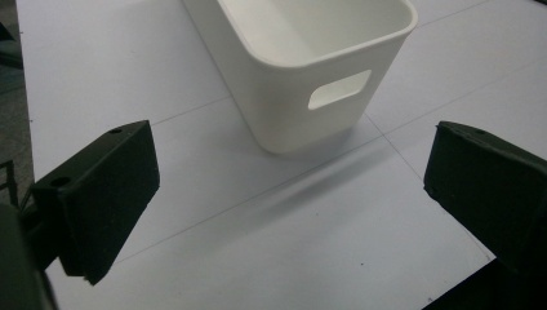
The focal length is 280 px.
Tell me the distance from the camera to pixel (x=483, y=297). [centimeters] Number only.
16.6

Looking at this photo, is pixel (x=392, y=69) or pixel (x=238, y=278) farther from where the picture was taken?
pixel (x=392, y=69)

Work out how far pixel (x=483, y=297) is from pixel (x=392, y=69). [centimeters] Number only.
19.2

How much is the distance from pixel (x=484, y=85) to pixel (x=75, y=293) (centimeters)? Number only.
35.3

